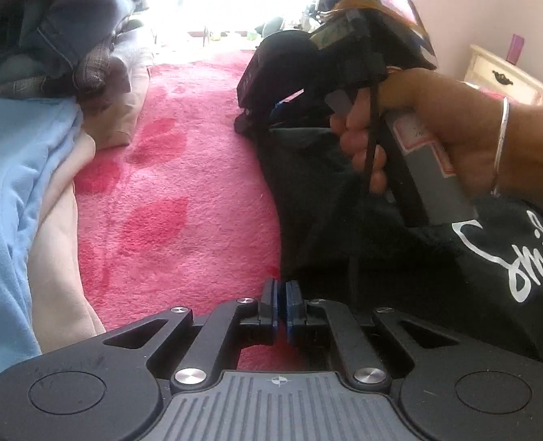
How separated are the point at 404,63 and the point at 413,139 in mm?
48

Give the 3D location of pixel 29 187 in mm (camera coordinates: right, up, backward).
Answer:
(-119, 16, -114)

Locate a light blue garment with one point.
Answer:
[0,202]

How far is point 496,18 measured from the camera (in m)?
1.01

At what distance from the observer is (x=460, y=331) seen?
14.0 cm

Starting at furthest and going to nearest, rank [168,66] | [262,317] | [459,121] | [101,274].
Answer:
[168,66]
[101,274]
[459,121]
[262,317]

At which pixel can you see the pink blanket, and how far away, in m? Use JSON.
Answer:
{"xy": [182, 177], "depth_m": 0.222}

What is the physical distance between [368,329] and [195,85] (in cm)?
34.8

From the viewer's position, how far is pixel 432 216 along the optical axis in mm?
145

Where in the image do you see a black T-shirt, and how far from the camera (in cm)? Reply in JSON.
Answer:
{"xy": [421, 274], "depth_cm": 17.0}

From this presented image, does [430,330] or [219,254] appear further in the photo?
[219,254]

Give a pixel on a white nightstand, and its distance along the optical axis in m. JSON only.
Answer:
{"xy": [498, 72], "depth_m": 1.004}

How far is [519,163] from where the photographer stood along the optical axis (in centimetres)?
12.0

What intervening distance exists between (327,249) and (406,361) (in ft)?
0.36

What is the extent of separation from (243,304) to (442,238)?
16.0 centimetres

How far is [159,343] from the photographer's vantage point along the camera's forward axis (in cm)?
7.3

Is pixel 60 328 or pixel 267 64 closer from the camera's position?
pixel 60 328

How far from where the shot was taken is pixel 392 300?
15.6 cm

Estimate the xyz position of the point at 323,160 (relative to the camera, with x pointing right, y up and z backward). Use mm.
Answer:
(42, 48, -237)

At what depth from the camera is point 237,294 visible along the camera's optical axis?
0.15 meters

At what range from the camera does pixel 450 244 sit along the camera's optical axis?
0.19 m
